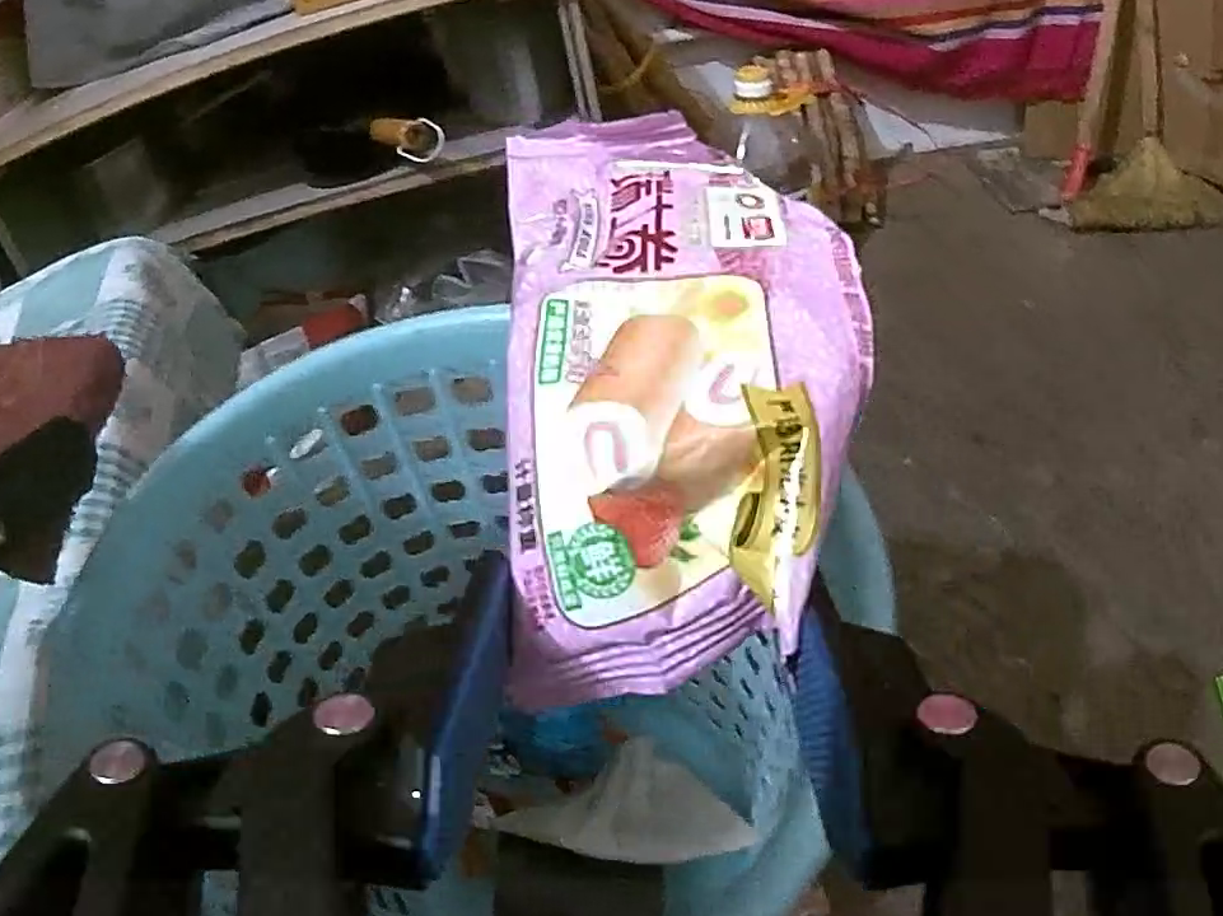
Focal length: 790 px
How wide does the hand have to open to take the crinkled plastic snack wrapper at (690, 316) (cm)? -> 5.6 centimeters
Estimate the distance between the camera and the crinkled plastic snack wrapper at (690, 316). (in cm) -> 12.9 centimeters
